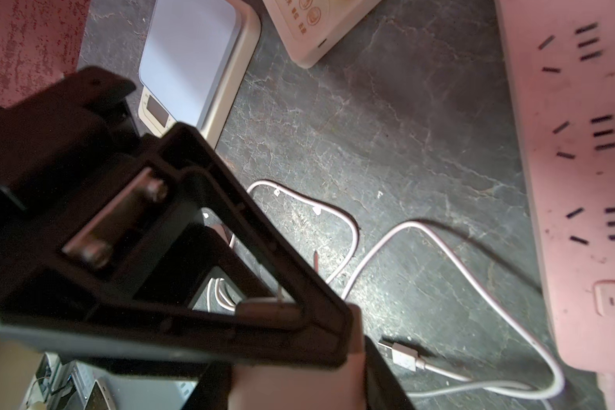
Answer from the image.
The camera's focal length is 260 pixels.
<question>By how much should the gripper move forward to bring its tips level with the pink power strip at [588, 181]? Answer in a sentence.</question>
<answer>The axial distance from the jaws to the pink power strip at [588, 181] is 6.4 centimetres.</answer>
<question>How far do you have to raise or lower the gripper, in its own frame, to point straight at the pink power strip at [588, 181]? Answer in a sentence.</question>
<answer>In the end effector's frame, the vertical correction needed to align with the pink power strip at [588, 181] is 3.9 centimetres up.</answer>
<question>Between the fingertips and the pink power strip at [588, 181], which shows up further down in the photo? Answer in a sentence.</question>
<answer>In the photo, the fingertips appear further down.</answer>
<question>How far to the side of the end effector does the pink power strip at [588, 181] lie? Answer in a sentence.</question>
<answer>Centering the tool tip on the pink power strip at [588, 181] calls for a sideways translation of 15.1 centimetres to the right.</answer>
